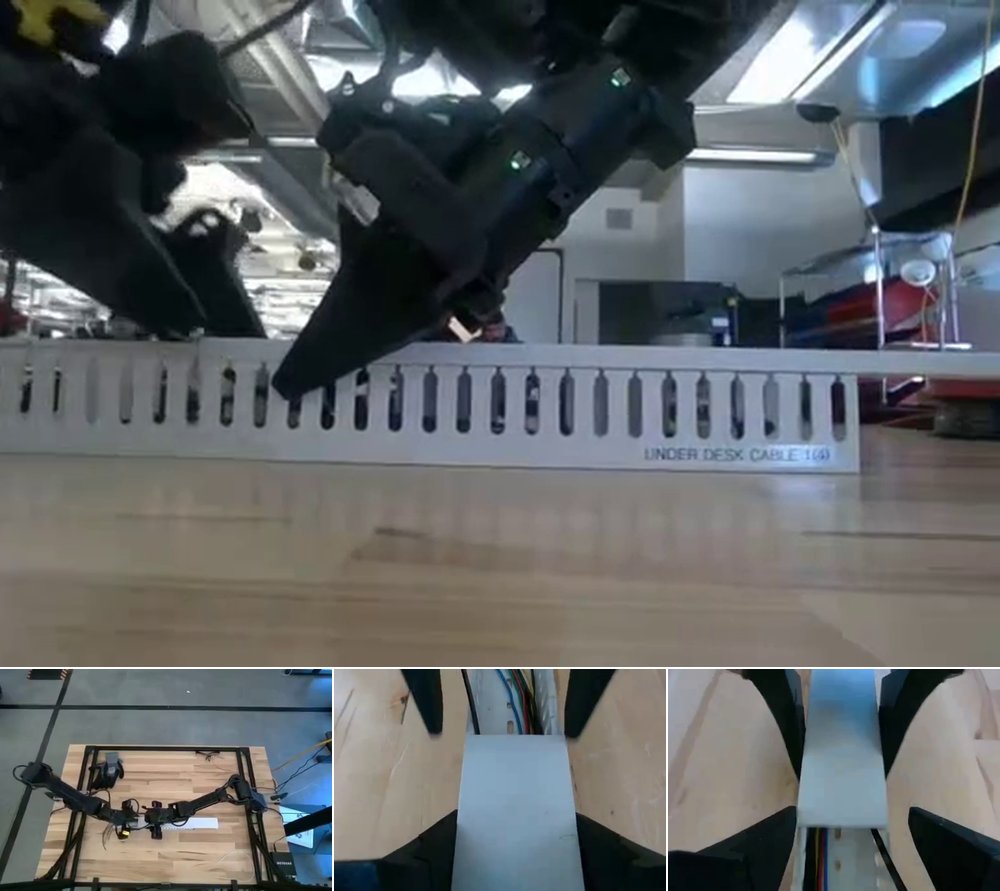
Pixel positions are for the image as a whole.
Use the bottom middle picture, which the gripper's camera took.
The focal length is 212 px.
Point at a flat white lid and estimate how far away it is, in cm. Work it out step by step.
Pixel: (515, 819)
Endpoints: (457, 817), (575, 817)
Size in the image = 575 - 457 = 118 px
Real size ≈ 4.7 cm
Distance = focal length · real size / size in the image = 212 · 4.7 / 118 = 8.4 cm
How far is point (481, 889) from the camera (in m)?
0.074
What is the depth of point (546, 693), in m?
0.113
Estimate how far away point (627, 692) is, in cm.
17.9
